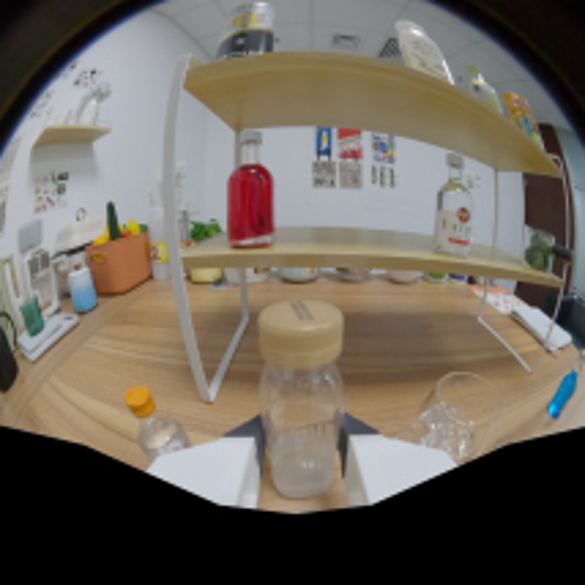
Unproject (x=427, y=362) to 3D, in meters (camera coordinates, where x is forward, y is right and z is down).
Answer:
(0.285, 0.189, 0.096)

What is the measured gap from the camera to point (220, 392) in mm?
248

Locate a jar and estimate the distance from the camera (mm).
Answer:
(302, 408), 89 mm

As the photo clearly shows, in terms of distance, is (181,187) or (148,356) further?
(181,187)

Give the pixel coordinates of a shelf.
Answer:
[348, 252]

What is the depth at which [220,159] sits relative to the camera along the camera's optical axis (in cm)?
177.1

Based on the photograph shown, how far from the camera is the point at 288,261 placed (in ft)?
0.557

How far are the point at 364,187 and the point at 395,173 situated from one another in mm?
313

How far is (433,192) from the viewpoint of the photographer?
174.6 cm

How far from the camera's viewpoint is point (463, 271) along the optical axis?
16.2cm

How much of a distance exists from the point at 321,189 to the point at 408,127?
67.73 inches

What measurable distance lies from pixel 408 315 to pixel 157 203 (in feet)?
4.661

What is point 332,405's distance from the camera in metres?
0.092

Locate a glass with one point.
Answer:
[455,416]

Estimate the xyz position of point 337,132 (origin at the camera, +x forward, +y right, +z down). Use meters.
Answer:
(1.639, 0.370, -1.341)

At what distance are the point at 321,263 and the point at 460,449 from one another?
172mm

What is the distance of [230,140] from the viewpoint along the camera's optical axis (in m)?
1.707

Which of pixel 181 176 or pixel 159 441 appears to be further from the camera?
pixel 181 176

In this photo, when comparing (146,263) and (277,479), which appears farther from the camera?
(146,263)

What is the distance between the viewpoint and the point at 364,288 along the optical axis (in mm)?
566

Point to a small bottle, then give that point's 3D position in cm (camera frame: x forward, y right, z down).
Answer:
(151, 422), at (11.4, -8.9, 8.1)
